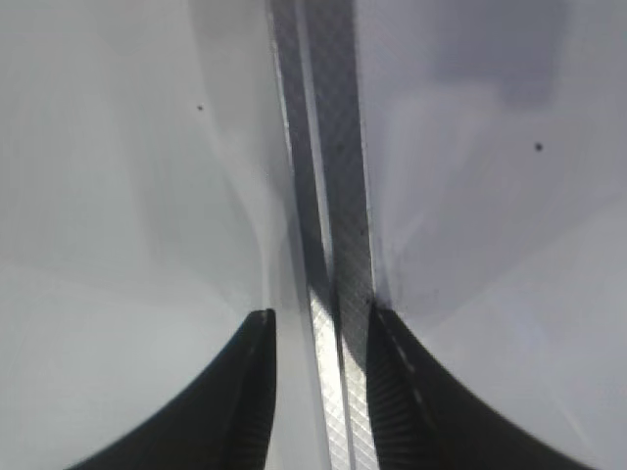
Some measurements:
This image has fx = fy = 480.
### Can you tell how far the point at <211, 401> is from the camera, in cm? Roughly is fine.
8 cm.

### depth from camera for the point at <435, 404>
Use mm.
77 mm.

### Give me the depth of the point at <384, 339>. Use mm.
101 mm.

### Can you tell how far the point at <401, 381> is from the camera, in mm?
86 mm.

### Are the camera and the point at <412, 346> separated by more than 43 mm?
Yep.

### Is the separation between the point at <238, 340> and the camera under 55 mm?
Nope.

